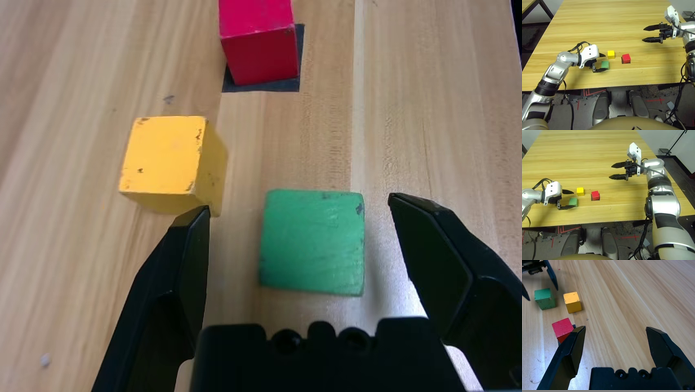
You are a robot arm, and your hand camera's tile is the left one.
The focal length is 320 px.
Planning a pinch grasp on the green block near (311,241): how wide is it? Tell me briefly.
=> About 4.2cm, judging by the image.
